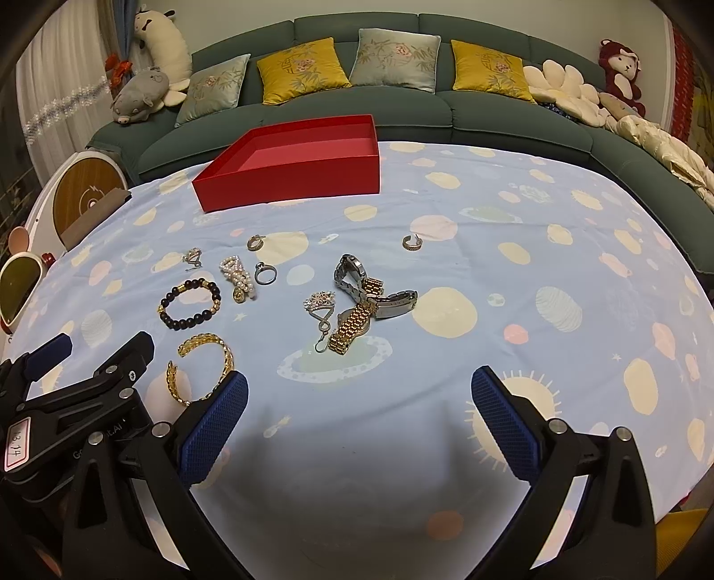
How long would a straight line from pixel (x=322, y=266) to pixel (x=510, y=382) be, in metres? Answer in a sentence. My estimate is 0.169 m.
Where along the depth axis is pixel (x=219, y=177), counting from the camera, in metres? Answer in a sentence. The camera is 0.284 m from pixel (x=219, y=177).
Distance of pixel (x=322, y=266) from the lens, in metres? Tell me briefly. Roughly 0.230 m from the viewpoint.
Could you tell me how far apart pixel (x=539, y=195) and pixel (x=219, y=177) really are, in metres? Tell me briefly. Estimated: 0.419 m.
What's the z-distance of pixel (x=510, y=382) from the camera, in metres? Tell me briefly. Roughly 0.147 m from the viewpoint.
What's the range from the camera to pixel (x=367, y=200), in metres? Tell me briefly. About 0.299 m.
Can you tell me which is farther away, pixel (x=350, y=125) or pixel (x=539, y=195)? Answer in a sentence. Pixel (x=350, y=125) lies farther out.
